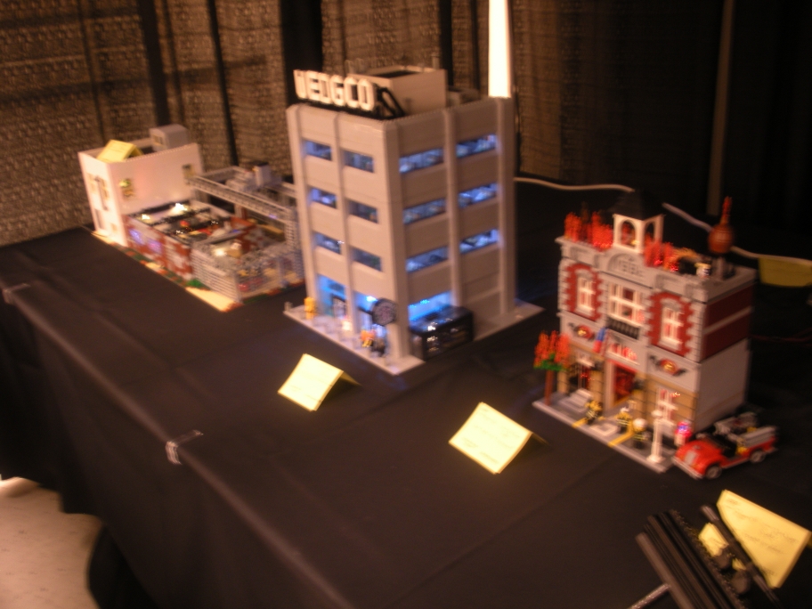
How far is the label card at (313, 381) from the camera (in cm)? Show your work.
Edges: (302, 354), (358, 384)
Real size ≈ 10.9 cm
Size in the image = √((358 - 302)² + (384 - 354)²) = 64 px
Focal length ≈ 840 px
Depth = focal length × real size / size in the image = 840 × 10.9 / 64 = 143.1 cm
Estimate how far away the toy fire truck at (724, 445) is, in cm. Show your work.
Edges: (675, 464), (776, 427)
Real size ≈ 15.2 cm
Size in the image = √((776 - 675)² + (464 - 427)²) = 108 px
Depth = focal length × real size / size in the image = 840 × 15.2 / 108 = 118.2 cm
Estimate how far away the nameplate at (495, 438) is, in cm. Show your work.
Edges: (466, 420), (516, 455)
Real size ≈ 9.2 cm
Size in the image = √((516 - 466)² + (455 - 420)²) = 61 px
Depth = focal length × real size / size in the image = 840 × 9.2 / 61 = 126.7 cm
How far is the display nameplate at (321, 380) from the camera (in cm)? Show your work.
Edges: (302, 354), (358, 384)
Real size ≈ 10.9 cm
Size in the image = √((358 - 302)² + (384 - 354)²) = 64 px
Depth = focal length × real size / size in the image = 840 × 10.9 / 64 = 143.1 cm
